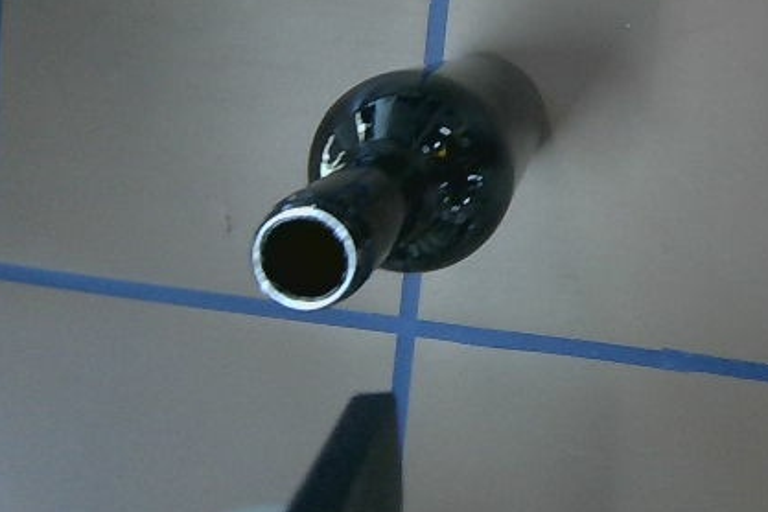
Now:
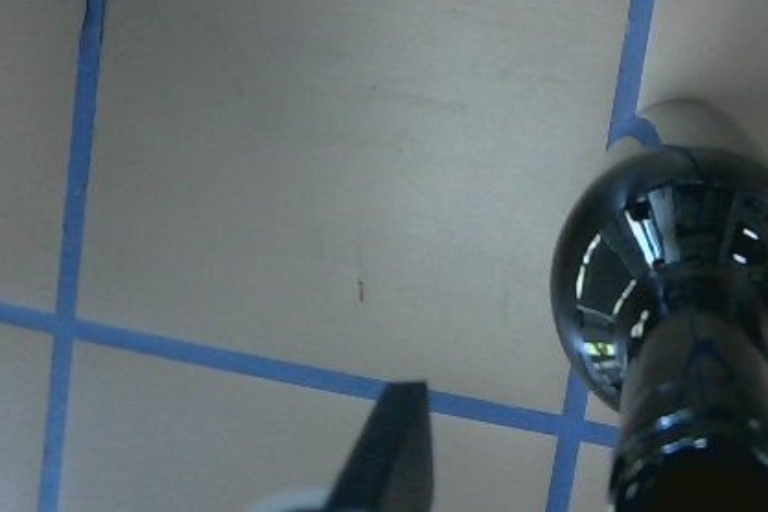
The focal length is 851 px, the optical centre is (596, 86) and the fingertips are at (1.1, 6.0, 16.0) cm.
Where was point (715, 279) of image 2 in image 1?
[404, 154]
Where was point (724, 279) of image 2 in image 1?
[411, 155]
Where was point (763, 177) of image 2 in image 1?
[465, 96]
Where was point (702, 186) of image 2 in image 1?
[419, 98]
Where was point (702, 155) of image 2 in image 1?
[430, 80]
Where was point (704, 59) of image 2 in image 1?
[493, 21]
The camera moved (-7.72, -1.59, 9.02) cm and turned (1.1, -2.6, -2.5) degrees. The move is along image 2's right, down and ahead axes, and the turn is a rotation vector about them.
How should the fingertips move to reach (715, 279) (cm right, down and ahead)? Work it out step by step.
Match in image 1: (404, 154)
Lens distortion: small
Corrected for the turn = (404, 154) rotated by (-1.1, 2.6, 2.5) degrees = (441, 162)
Parallax in x = 441 - 715 = -274 px
Pixels from centre = 441 - 596 = -155 px
Depth = (focal length * move right - pixels from centre * move ahead) / parallax = (851 * (-7.72) - (-155) * 9.02) / (-274) = (-6569.72 - (-1398.1)) / (-274) = -5171.62 / (-274) = 18.9 cm
Right of the camera = (x - centre x) * depth / focal length = (715 - 596) * 18.9 / 851 = 2.6 cm
Down from the camera = (y - centre y) * depth / focal length = (279 - 86) * 18.9 / 851 = 4.3 cm
Offset = (right, down, depth) - fingertips = (2.6, 4.3, 18.9) - (1.1, 6.0, 16.0) = (1.5, -1.7, 2.9) cm
Between the fingers? no
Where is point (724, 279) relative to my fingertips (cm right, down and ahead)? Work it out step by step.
Match in image 1: (411, 155)
Lens distortion: small
Corrected for the turn = (411, 155) rotated by (-1.1, 2.6, 2.5) degrees = (448, 164)
Parallax in x = 448 - 724 = -276 px
Pixels from centre = 448 - 596 = -148 px
Depth = (focal length * move right - pixels from centre * move ahead) / parallax = (851 * (-7.72) - (-148) * 9.02) / (-276) = (-6569.72 - (-1334.96)) / (-276) = -5234.76 / (-276) = 19.0 cm
Right of the camera = (x - centre x) * depth / focal length = (724 - 596) * 19.0 / 851 = 2.9 cm
Down from the camera = (y - centre y) * depth / focal length = (279 - 86) * 19.0 / 851 = 4.3 cm
Offset = (right, down, depth) - fingertips = (2.9, 4.3, 19.0) - (1.1, 6.0, 16.0) = (1.8, -1.7, 3.0) cm
Between the fingers? no
